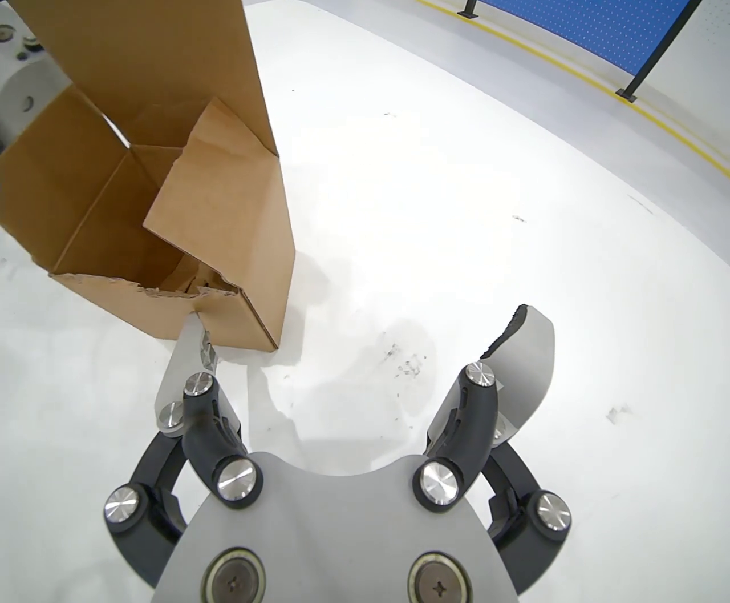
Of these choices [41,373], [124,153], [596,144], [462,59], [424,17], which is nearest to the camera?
[124,153]

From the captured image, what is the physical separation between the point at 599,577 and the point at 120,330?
0.324 metres

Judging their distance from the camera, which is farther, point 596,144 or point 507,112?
point 596,144

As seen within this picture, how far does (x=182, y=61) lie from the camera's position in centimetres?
9.8

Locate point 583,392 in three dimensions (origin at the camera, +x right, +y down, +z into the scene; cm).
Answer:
(15.8, 6.2, 17.1)

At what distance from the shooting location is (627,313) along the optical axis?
7.71 inches

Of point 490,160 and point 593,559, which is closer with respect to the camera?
point 593,559

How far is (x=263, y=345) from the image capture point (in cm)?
17.1

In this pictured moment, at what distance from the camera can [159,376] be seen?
17.2cm

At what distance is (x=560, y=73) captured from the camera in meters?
1.722

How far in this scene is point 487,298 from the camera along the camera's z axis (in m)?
0.200

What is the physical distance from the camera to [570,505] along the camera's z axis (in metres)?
0.143

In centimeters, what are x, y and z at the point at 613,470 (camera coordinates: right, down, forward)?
(16.3, 10.4, 15.0)

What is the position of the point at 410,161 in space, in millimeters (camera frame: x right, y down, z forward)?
(62, -133, 261)

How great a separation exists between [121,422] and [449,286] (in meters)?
0.229

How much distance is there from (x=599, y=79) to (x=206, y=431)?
2977mm

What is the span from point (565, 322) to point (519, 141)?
0.693 feet

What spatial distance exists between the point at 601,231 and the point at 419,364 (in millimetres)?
220

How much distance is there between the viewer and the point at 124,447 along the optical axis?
0.506 ft

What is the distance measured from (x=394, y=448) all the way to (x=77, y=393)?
0.197m

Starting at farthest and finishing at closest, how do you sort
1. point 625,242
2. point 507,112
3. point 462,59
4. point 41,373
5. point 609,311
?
point 462,59
point 507,112
point 625,242
point 609,311
point 41,373

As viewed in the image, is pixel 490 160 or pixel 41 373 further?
pixel 490 160

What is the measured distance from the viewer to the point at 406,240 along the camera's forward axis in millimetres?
221
